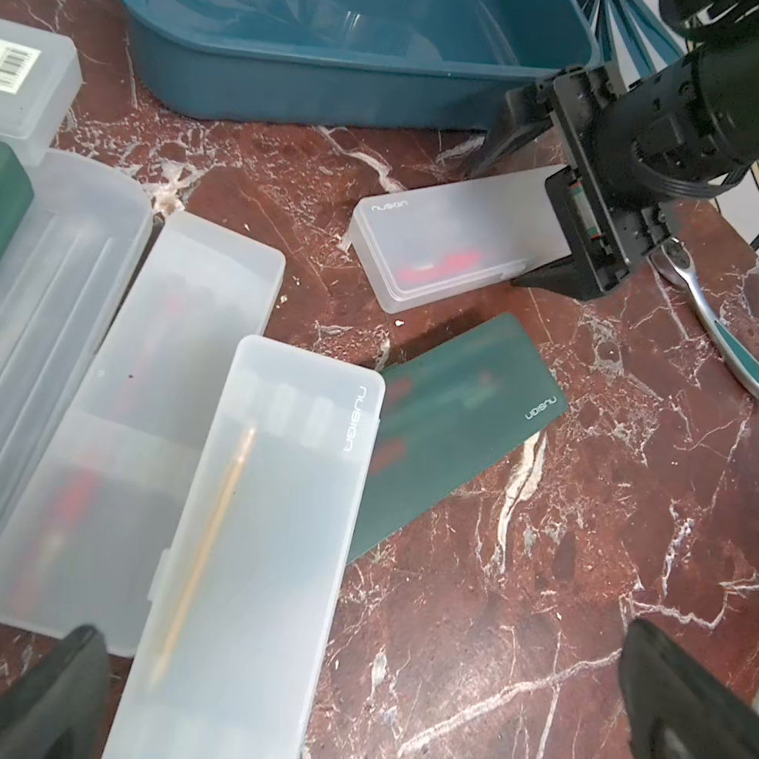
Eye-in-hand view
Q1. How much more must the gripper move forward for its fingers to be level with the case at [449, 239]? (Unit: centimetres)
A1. Around 27.9 cm.

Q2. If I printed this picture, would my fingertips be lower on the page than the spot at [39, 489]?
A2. Yes.

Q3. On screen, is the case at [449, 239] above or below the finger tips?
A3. Above.

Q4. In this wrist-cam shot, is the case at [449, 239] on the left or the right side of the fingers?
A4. Right.

